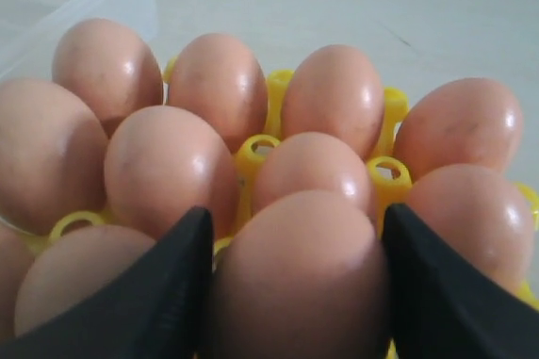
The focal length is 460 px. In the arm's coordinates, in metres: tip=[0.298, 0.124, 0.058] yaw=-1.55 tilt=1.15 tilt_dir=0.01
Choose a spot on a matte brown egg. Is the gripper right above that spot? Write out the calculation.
Matte brown egg: at (53, 138)
Spot straight below the gripper: (297, 238)
Offset right in the image ≈ -0.079 m
Offset up in the image ≈ 0.040 m
Image right, in the arm's axes = (cos(yaw), sin(yaw)) = (cos(-1.55), sin(-1.55)) = (0.021, -1.000)
Image up, in the arm's axes = (-sin(yaw), cos(yaw)) = (1.000, 0.021)
Move = offset right × image right + offset up × image up = -0.079 × (0.021, -1.000) + 0.040 × (1.000, 0.021) = (0.038, 0.080) m
New position = tip + move = (0.298, 0.124) + (0.038, 0.080) = (0.336, 0.204) m
Distance to move = √(0.038² + 0.080²) = 0.089 m
Lined up (within 0.02 m)? 0.089 ≥ 0.02, so no
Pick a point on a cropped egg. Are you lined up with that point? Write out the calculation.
Cropped egg: at (467, 122)
Spot straight below the gripper: (297, 238)
Offset right in the image ≈ 0.064 m
Offset up in the image ≈ 0.060 m
Image right, in the arm's axes = (cos(yaw), sin(yaw)) = (cos(-1.55), sin(-1.55)) = (0.021, -1.000)
Image up, in the arm's axes = (-sin(yaw), cos(yaw)) = (1.000, 0.021)
Move = offset right × image right + offset up × image up = 0.064 × (0.021, -1.000) + 0.060 × (1.000, 0.021) = (0.061, -0.063) m
New position = tip + move = (0.298, 0.124) + (0.061, -0.063) = (0.359, 0.061) m
Distance to move = √(0.061² + (-0.063)²) = 0.088 m
Lined up (within 0.02 m)? 0.088 ≥ 0.02, so no
